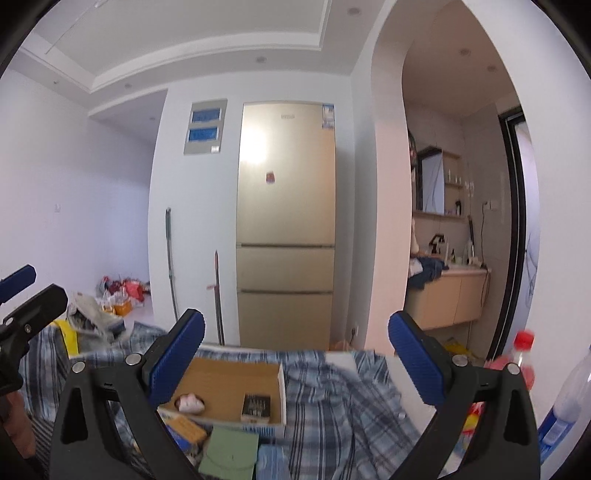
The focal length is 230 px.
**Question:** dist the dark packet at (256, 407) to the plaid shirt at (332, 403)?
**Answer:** 5.8 in

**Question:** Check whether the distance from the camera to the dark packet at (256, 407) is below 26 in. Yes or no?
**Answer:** yes

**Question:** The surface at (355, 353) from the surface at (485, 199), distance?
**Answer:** 75.5 in

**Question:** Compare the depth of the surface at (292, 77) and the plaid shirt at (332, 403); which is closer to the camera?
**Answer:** the plaid shirt at (332, 403)

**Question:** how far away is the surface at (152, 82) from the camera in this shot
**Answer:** 56.9 in

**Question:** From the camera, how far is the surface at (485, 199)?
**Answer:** 57.2 in

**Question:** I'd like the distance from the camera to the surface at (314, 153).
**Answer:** 44.7 in

